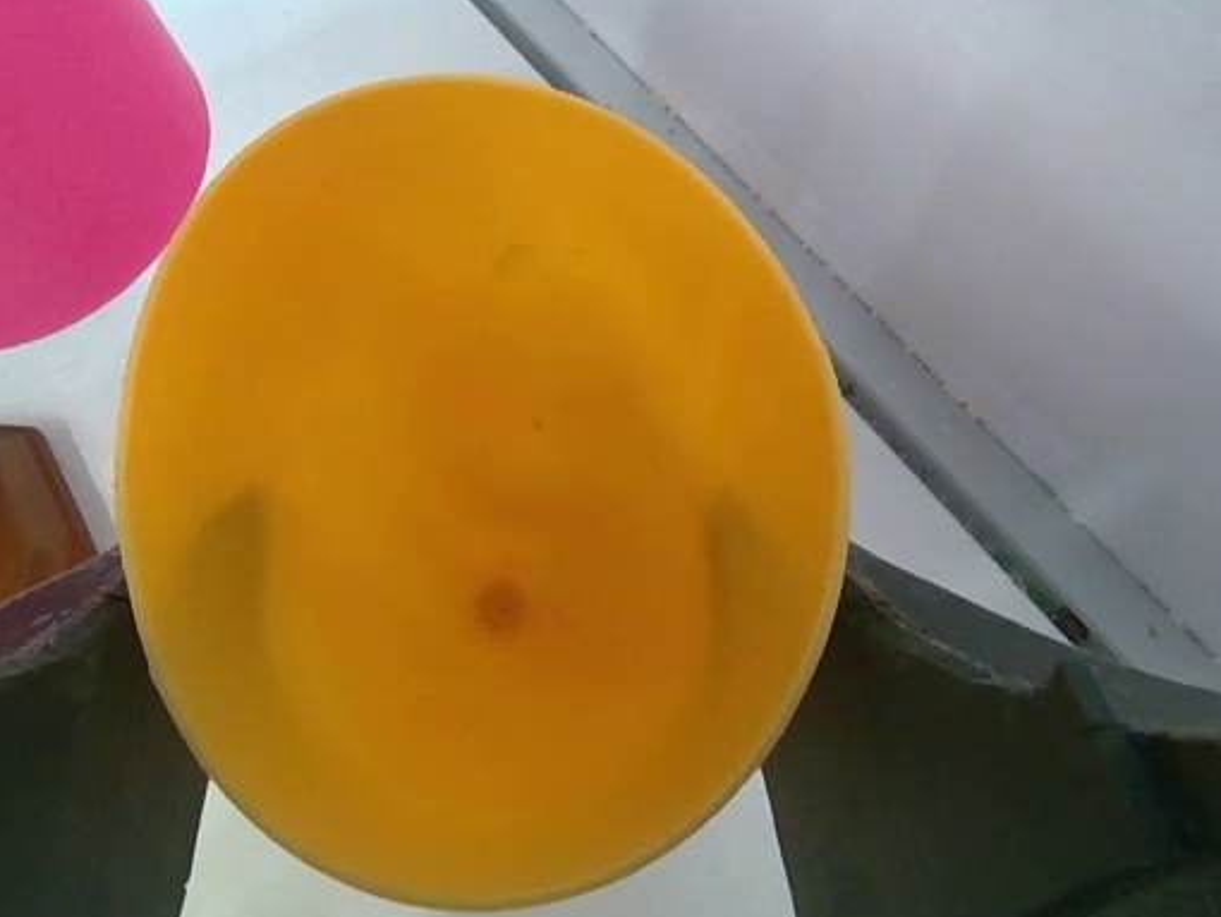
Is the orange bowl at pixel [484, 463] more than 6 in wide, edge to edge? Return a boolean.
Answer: false
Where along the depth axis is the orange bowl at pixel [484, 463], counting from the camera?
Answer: 5.2 in
